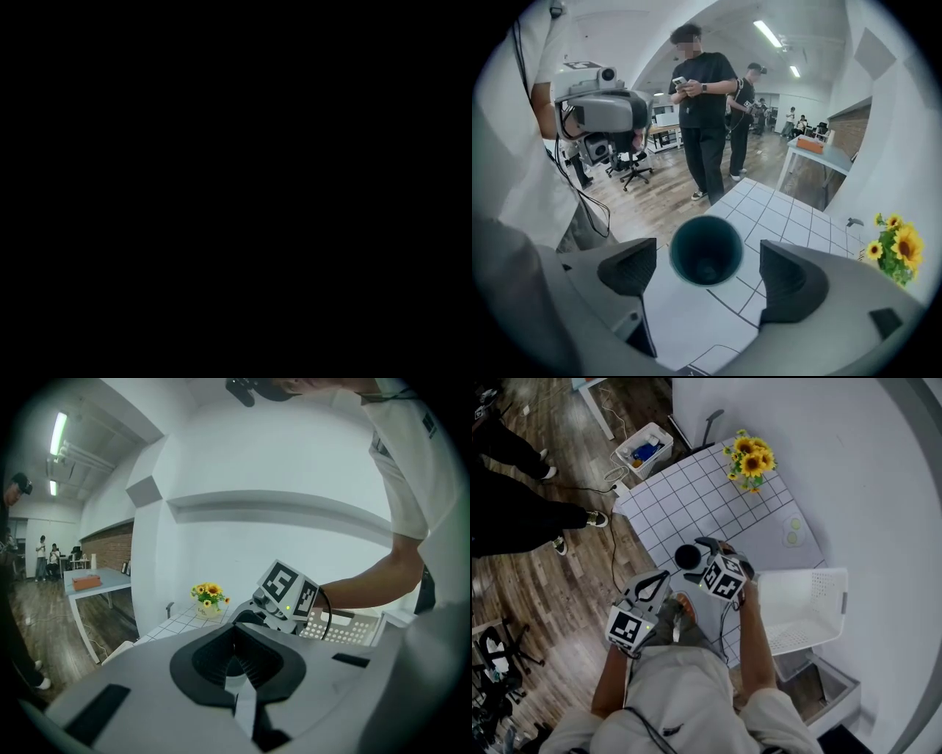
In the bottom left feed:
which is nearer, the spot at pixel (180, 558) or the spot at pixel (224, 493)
The spot at pixel (224, 493).

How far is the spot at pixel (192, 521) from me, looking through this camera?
~86.9 centimetres.

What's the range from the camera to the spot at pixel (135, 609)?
~89.3 centimetres.

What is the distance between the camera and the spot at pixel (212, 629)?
~9.6 centimetres.

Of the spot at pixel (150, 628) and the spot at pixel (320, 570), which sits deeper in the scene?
The spot at pixel (150, 628).

